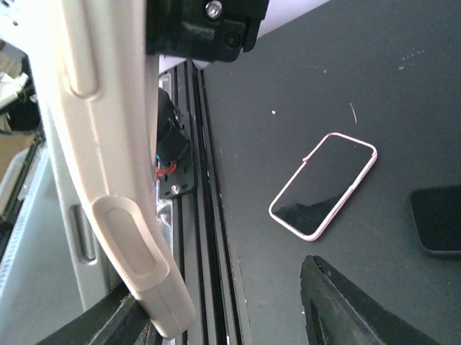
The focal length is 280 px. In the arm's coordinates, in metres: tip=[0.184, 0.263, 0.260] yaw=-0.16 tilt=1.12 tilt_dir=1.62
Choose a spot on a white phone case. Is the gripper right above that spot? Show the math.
White phone case: pixel (307, 237)
Going straight down, the gripper lands at: (235, 271)
Gap right in the image ~ -0.009 m (measured in the arm's xy plane; from this camera angle, the point appears right of the landing spot)
Gap up in the image ~ 0.108 m
Image right, in the arm's axes = (cos(yaw), sin(yaw)) = (cos(-0.16), sin(-0.16)) = (0.987, -0.159)
Image up, in the arm's axes = (-sin(yaw), cos(yaw)) = (0.159, 0.987)
Move = gap right * image right + gap up * image up = -0.009 * (0.987, -0.159) + 0.108 * (0.159, 0.987) = (0.008, 0.108) m
New position = tip + move = (0.184, 0.263) + (0.008, 0.108) = (0.192, 0.371) m
Distance to move = sqrt(0.008**2 + 0.108**2) = 0.108 m
Lined up (within 0.02 m)? 0.108 >= 0.02, so no
